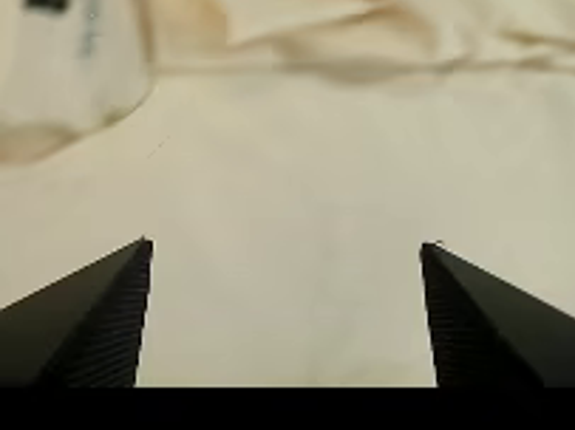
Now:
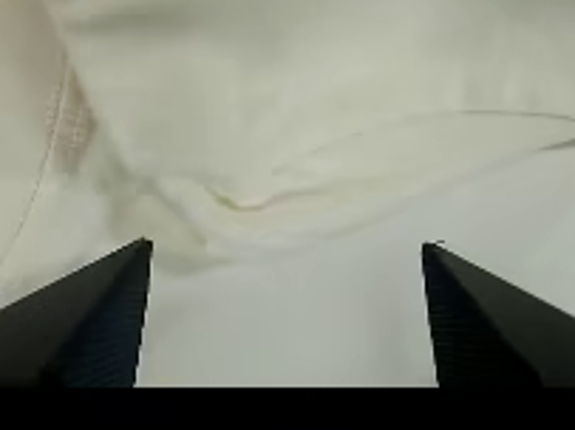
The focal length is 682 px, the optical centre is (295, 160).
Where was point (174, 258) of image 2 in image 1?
hidden
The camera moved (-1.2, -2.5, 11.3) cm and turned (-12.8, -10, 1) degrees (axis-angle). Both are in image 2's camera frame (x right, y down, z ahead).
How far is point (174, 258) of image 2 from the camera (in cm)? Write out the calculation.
In image 1: hidden, so can't triangulate
Estimated depth ≈ 22.0 cm
